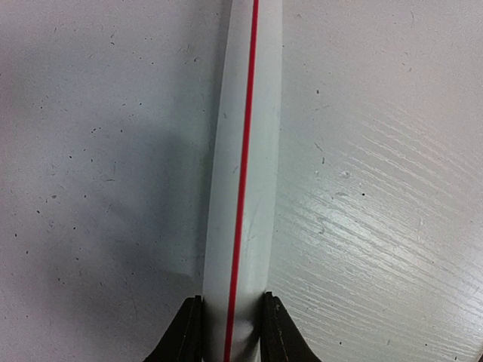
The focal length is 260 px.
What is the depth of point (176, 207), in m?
0.114
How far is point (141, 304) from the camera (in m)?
0.110
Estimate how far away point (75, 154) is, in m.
0.123
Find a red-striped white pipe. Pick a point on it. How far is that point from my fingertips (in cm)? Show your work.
Where the fingertips would meet: pixel (235, 306), depth ~ 9.4 cm
Red-striped white pipe: pixel (242, 201), depth ~ 10.6 cm
Forward = object depth - fingertip depth = 10.6 - 9.4 = 1.2 cm
Right of the fingertips ~ 0.3 cm
Down from the fingertips ~ -4.1 cm
Total distance = sqrt(forward**2 + right**2 + down**2) = sqrt(1.2**2 + 0.3**2 + (-4.1)**2) = 4.3 cm
